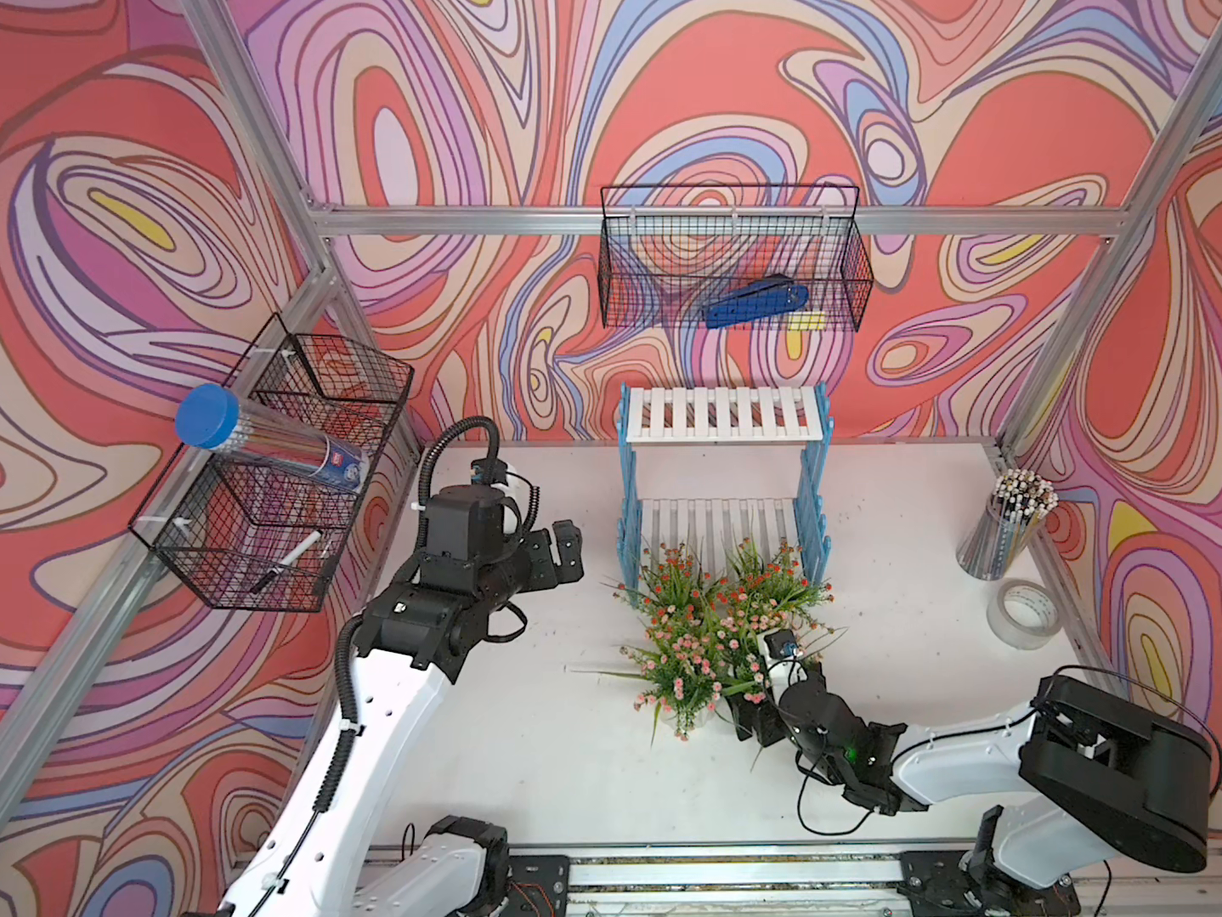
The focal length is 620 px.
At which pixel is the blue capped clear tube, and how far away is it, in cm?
(233, 423), 64.3 cm
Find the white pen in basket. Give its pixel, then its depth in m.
(272, 574), 0.722 m
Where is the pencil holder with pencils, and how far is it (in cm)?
(1020, 501), 90.2 cm
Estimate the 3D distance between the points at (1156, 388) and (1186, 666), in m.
0.381
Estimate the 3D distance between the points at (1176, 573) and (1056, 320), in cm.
46.5
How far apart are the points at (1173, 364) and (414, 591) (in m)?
0.988
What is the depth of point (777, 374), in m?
1.156
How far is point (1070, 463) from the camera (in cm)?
107.9
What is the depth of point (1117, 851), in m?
0.471
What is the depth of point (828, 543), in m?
0.881
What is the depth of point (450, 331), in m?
1.068
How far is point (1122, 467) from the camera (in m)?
0.944
